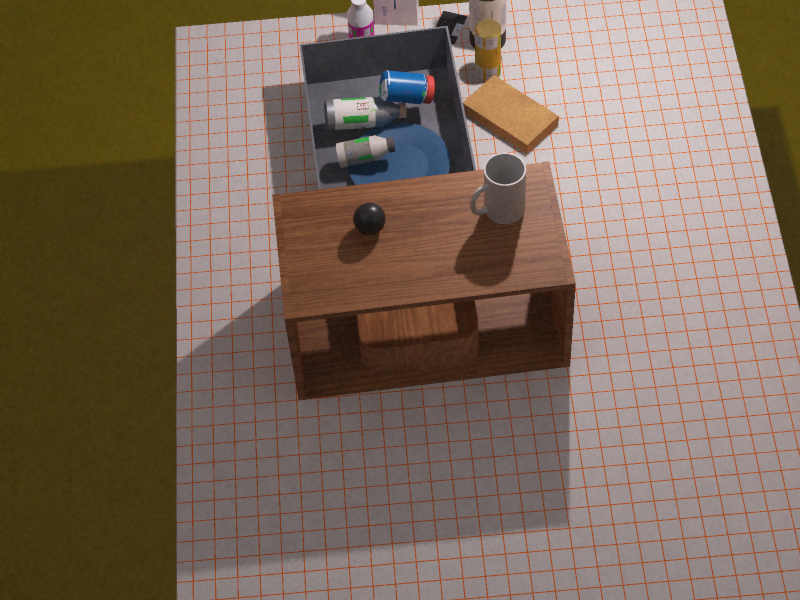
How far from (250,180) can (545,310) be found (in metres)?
0.661

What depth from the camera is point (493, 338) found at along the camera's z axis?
3223 mm

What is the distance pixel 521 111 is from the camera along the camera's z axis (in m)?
3.509

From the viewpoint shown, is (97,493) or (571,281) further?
(97,493)

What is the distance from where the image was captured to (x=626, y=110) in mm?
3537

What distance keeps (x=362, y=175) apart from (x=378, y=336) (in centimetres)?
38.4

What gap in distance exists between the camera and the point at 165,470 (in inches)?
149.65

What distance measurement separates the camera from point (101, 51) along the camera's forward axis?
4511 millimetres

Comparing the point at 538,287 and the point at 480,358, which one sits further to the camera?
the point at 480,358

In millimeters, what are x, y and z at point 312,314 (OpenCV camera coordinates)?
(-148, 25, 2967)

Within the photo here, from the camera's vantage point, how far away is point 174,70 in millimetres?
4463

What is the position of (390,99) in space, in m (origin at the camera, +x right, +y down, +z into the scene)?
(-0.019, -0.396, 3.459)

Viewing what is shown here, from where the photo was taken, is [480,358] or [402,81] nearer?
[480,358]

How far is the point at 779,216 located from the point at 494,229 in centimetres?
129.1

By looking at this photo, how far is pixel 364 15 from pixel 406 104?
201 mm

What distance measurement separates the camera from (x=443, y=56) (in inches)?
141.48

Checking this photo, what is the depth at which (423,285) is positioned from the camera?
9.814 ft
